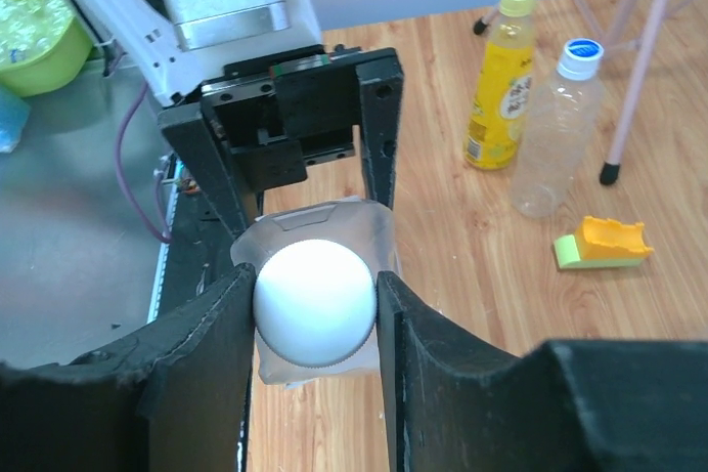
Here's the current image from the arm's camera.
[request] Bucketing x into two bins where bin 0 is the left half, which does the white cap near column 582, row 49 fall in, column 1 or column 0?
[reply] column 1
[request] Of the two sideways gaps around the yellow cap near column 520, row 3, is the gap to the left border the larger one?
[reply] yes
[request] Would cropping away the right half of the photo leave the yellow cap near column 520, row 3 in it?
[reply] no
